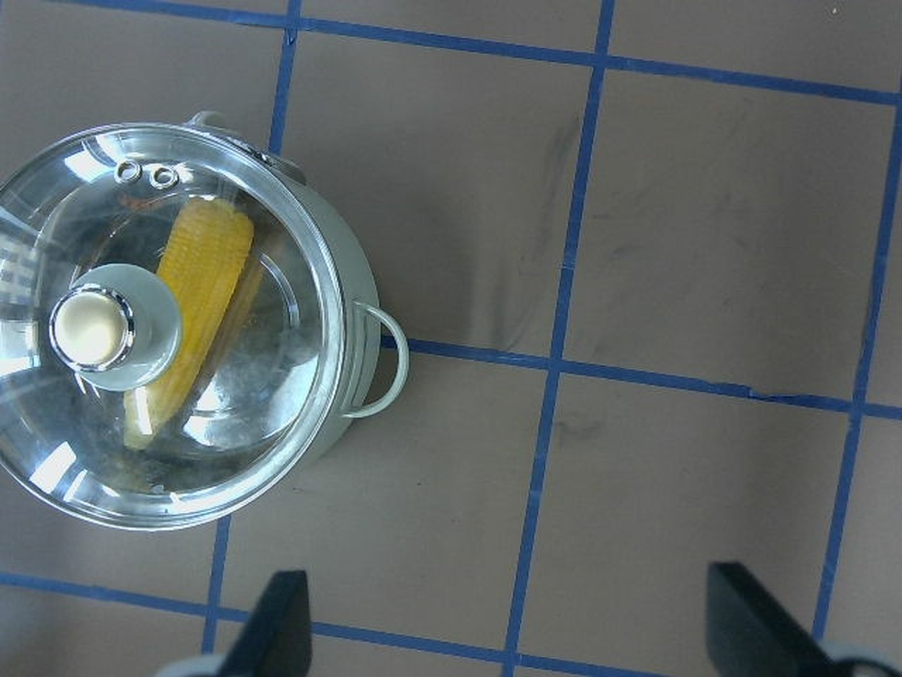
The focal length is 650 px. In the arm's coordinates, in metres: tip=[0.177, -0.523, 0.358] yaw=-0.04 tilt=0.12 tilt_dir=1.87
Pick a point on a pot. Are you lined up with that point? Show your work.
Pot: pixel (148, 323)
Going straight down, the gripper lands at: (489, 419)
Error right in the picture: about -0.179 m
Error up in the picture: about 0.073 m
Picture right, in the arm's axes = (cos(yaw), sin(yaw)) = (cos(-0.04), sin(-0.04)) = (0.999, -0.040)
Picture up, in the arm's axes = (-sin(yaw), cos(yaw)) = (0.040, 0.999)
Move = error right * picture right + error up * picture up = -0.179 * (0.999, -0.040) + 0.073 * (0.040, 0.999) = (-0.176, 0.080) m
New position = tip + move = (0.177, -0.523) + (-0.176, 0.080) = (0.001, -0.443) m
Distance to move = sqrt((-0.176)^2 + 0.080^2) = 0.193 m
Lined up (within 0.02 m)? 0.193 >= 0.02, so no
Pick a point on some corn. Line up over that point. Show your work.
Corn: pixel (212, 236)
Going straight down, the gripper lands at: (489, 419)
Error right in the picture: about -0.179 m
Error up in the picture: about 0.133 m
Picture right, in the arm's axes = (cos(yaw), sin(yaw)) = (cos(-0.04), sin(-0.04)) = (0.999, -0.040)
Picture up, in the arm's axes = (-sin(yaw), cos(yaw)) = (0.040, 0.999)
Move = error right * picture right + error up * picture up = -0.179 * (0.999, -0.040) + 0.133 * (0.040, 0.999) = (-0.174, 0.140) m
New position = tip + move = (0.177, -0.523) + (-0.174, 0.140) = (0.003, -0.383) m
Distance to move = sqrt((-0.174)^2 + 0.140^2) = 0.223 m
Lined up before moving (within 0.02 m)? 0.223 >= 0.02, so no
